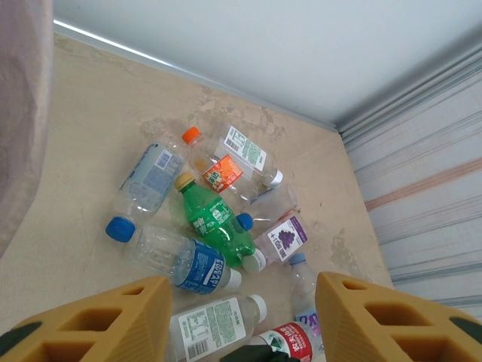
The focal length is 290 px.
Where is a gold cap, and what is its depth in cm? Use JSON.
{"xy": [186, 177], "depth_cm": 44.1}
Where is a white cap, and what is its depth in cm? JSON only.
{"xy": [253, 263], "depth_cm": 46.6}
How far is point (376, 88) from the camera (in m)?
0.90
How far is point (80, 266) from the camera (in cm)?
34.6
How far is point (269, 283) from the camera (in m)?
0.51
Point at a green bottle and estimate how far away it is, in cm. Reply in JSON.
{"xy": [208, 213], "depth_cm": 42.6}
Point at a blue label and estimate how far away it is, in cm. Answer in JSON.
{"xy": [203, 278], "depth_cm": 37.6}
